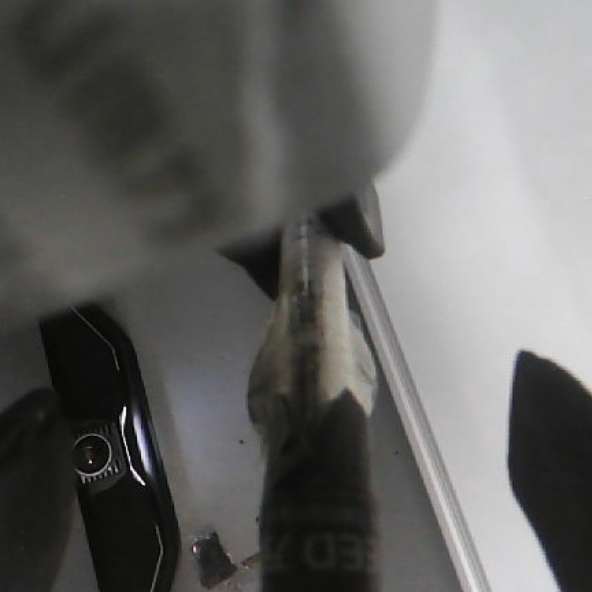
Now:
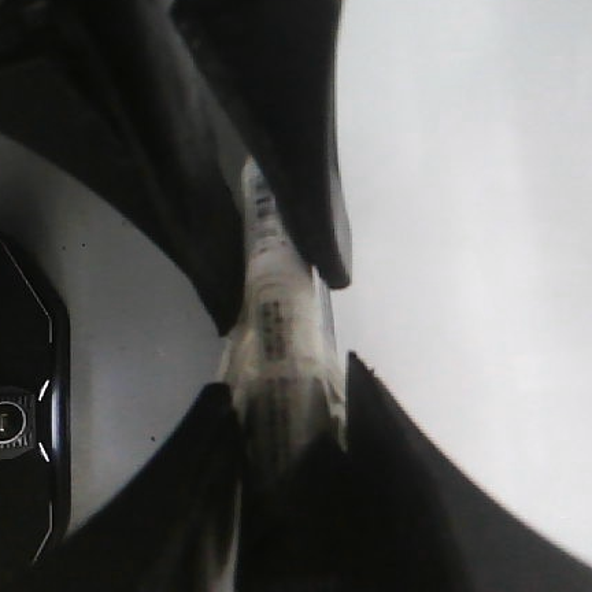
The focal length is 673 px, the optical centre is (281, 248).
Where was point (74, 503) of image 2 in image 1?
[181, 525]
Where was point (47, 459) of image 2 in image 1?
[142, 483]
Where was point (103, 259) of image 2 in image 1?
[149, 280]
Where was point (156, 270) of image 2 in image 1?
[203, 277]
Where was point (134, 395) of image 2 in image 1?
[213, 403]
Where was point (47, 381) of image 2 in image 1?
[124, 408]
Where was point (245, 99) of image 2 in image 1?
moved
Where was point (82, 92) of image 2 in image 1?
moved
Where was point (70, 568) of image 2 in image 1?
on the gripper
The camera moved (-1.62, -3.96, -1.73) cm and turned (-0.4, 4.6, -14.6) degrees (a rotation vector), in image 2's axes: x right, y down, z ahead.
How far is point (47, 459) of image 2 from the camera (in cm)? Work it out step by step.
Same point in image 1: (142, 483)
Lens distortion: small
Without the rotation = (142, 483) rotated by (0.4, -4.6, 14.6) degrees = (30, 433)
Disparity in y = 433 − 459 = -26 px
Pixels from centre = 433 − 248 = 185 px
Depth = (focal length × move down − pixels from centre × move ahead) / disparity = (673 × (-3.96) − 185 × (-1.73)) / (-26) = (-2665.08 − (-320.05)) / (-26) = -2345.03 / (-26) = 90.2 cm
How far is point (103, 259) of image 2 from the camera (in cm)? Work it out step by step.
Same point in image 1: (149, 280)
Lens distortion: small
Without the rotation = (149, 280) rotated by (0.4, -4.6, 14.6) degrees = (89, 234)
Disparity in y = 234 − 259 = -25 px
Pixels from centre = 234 − 248 = -14 px
Depth = (focal length × move down − pixels from centre × move ahead) / disparity = (673 × (-3.96) − (-14) × (-1.73)) / (-25) = (-2665.08 − 24.22) / (-25) = -2689.3 / (-25) = 107.6 cm
